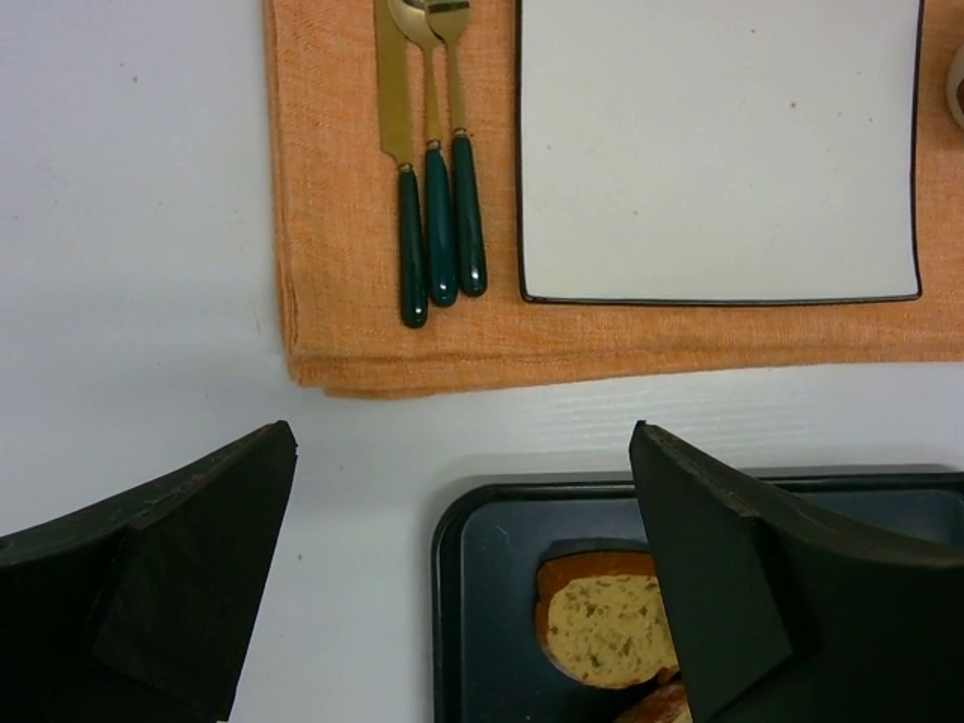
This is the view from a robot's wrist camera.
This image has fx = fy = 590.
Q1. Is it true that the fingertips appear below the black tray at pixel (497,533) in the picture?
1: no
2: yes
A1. 1

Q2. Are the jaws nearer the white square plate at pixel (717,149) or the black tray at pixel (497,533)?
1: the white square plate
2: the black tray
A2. 2

